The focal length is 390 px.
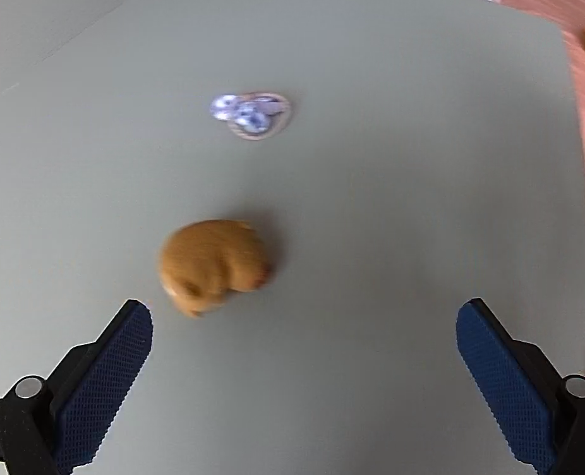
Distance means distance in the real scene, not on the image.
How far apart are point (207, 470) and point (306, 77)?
0.239m

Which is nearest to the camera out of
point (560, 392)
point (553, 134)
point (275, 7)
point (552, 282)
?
point (560, 392)

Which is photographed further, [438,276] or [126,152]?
[126,152]

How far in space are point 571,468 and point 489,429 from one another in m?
0.095

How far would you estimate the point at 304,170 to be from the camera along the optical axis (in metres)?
0.205

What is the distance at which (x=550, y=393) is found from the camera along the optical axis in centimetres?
6.5

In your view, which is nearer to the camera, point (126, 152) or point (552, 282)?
point (552, 282)

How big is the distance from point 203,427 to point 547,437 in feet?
0.396

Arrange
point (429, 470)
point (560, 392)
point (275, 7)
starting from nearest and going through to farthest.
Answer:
point (560, 392), point (429, 470), point (275, 7)

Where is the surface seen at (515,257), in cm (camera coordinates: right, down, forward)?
(10.8, 1.1, 16.7)

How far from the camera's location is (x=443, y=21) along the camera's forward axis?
0.296 m

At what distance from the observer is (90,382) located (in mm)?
75

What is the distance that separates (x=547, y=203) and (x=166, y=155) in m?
0.221

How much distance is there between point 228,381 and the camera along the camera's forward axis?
14.7cm

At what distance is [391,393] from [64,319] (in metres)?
0.152

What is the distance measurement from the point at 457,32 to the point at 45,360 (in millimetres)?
377

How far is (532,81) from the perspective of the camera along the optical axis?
244mm

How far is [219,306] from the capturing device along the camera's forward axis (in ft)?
0.542

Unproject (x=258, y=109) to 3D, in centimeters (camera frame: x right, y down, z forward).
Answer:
(-2.0, -7.4, 21.7)

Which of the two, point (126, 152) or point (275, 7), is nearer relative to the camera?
point (126, 152)

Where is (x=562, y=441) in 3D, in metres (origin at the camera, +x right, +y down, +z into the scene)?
(0.053, 0.042, 0.056)

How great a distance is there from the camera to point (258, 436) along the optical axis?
13.5 centimetres

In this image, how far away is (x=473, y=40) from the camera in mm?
277
